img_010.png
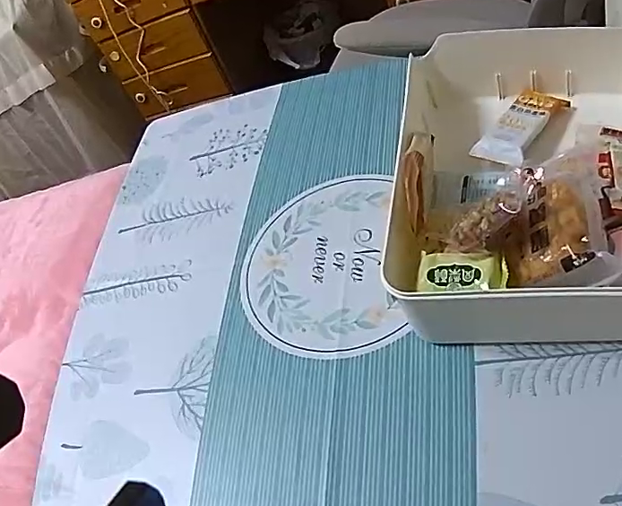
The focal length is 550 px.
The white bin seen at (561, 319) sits 36 centimetres from the camera.
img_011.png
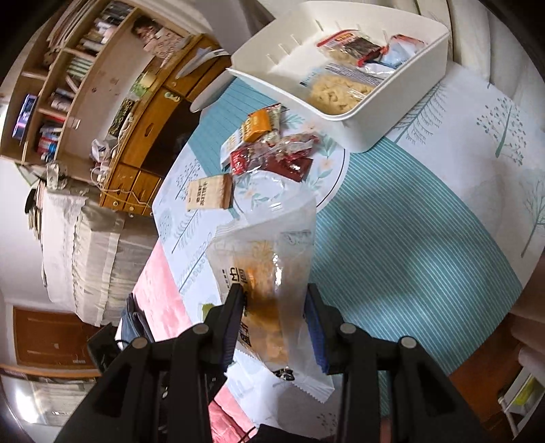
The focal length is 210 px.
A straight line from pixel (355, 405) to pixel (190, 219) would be 42 centimetres long.
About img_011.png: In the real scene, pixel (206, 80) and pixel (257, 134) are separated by 97 centimetres, point to point.
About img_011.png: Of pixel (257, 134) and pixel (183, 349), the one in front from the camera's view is pixel (183, 349).
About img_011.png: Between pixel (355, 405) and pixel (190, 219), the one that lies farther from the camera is pixel (190, 219).
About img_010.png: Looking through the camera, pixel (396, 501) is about 36 centimetres away.
